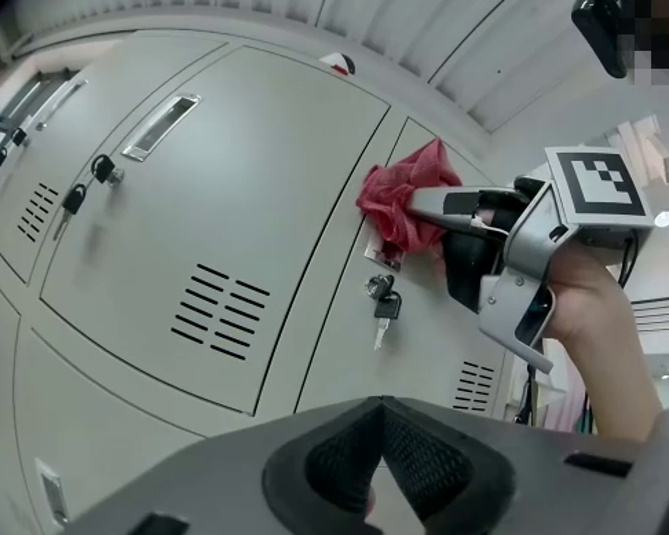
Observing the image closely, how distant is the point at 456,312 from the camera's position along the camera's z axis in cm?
21.6

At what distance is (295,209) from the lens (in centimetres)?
20.0

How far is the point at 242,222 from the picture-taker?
0.18 metres

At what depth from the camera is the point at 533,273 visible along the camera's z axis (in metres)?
0.09

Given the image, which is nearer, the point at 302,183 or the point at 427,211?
the point at 427,211

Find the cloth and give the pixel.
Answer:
[404,202]

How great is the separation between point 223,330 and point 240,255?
64mm

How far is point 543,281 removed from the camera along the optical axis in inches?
3.40

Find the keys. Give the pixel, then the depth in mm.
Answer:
(380, 307), 172 mm

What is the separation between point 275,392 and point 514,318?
18.7cm

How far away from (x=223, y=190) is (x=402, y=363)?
0.24 metres

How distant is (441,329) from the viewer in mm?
206

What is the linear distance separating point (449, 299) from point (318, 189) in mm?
191

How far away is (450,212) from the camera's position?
141 mm

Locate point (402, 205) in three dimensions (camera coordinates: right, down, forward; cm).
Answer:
(6.2, -5.9, 18.6)

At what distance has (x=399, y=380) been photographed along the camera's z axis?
0.590ft

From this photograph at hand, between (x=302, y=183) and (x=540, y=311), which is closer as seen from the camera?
(x=540, y=311)

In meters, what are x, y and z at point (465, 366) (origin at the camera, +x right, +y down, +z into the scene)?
(0.158, 0.119, 0.201)

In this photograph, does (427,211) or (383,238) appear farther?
(383,238)
